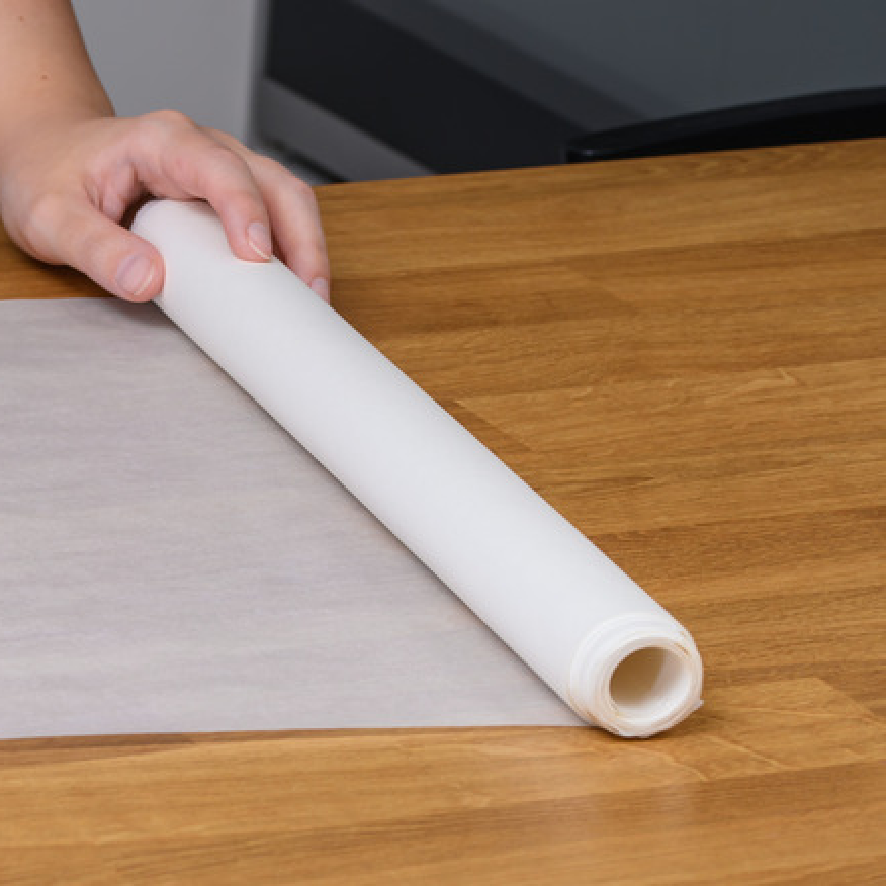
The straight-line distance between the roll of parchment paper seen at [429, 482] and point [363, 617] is 8 cm.
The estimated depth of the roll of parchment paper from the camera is 126 cm.
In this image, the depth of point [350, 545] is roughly 127 cm.
